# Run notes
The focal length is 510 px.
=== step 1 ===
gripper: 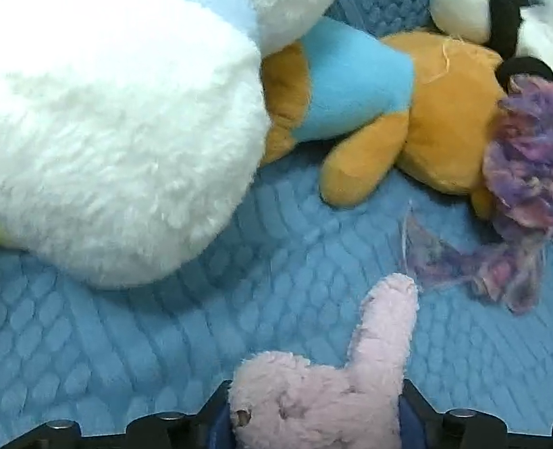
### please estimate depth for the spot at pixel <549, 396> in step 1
25.6 centimetres.

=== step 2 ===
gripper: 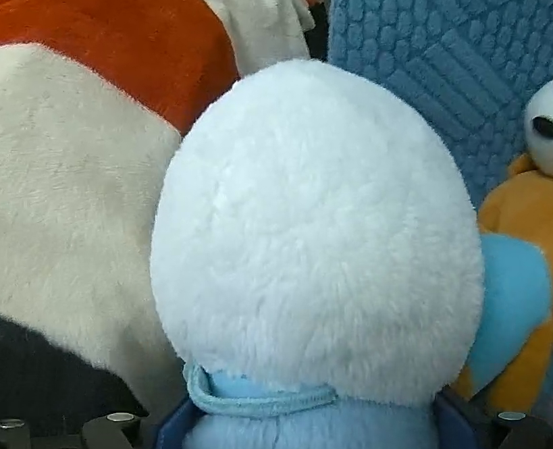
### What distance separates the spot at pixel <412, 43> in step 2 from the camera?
26.7 centimetres.

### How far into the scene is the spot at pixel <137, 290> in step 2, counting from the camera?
17.8 centimetres.

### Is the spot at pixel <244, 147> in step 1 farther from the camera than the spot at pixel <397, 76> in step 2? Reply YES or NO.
NO.

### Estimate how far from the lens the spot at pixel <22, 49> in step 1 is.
11.0 centimetres.

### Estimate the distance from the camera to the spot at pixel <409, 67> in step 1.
27.7 centimetres.

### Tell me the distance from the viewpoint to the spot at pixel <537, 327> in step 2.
22.1 centimetres.

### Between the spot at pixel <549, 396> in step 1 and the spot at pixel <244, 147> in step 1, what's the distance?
23.7 centimetres.

